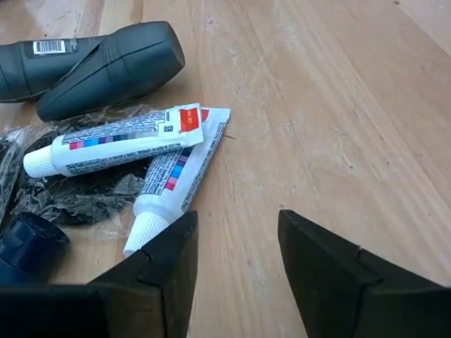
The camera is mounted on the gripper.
finger-to-grey bottle @ (x=38, y=65) gap:
8.3 in.
